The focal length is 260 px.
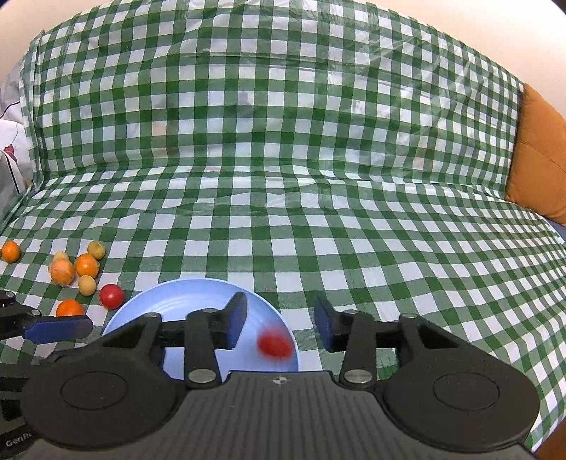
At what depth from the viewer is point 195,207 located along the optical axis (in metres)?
0.43

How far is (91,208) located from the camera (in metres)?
0.41

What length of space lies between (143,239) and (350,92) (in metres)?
0.50

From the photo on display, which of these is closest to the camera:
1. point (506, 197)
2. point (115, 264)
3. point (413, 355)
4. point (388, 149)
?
point (413, 355)

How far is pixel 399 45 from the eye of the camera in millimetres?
458

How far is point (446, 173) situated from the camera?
613 millimetres

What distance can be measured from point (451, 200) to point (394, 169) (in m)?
0.17

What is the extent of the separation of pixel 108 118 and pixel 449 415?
66.0 cm

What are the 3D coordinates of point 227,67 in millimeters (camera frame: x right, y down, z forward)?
(-109, -348, 456)

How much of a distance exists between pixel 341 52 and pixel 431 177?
0.39 metres

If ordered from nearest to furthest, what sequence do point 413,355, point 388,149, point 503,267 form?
point 413,355, point 503,267, point 388,149

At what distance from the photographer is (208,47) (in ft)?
1.39

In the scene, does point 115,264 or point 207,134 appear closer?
point 115,264

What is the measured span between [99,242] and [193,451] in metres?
0.39

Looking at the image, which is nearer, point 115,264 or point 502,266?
point 115,264

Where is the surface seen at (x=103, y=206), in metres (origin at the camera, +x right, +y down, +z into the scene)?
(-0.335, -0.059, 0.418)

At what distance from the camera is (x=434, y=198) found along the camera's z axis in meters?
0.55

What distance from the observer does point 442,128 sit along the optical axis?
0.55 meters

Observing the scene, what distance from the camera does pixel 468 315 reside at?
305mm

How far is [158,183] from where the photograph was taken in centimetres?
47.8

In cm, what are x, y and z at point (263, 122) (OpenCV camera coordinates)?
(-3.5, -24.3, 52.2)

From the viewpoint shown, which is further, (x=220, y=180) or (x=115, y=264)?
(x=220, y=180)

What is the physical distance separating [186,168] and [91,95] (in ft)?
0.98
